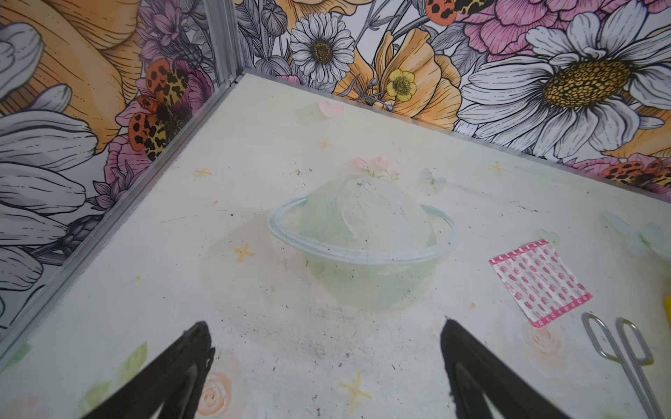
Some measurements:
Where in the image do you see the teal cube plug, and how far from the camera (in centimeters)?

This image doesn't seem to have a teal cube plug in it.

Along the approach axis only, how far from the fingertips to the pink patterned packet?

17.4 cm

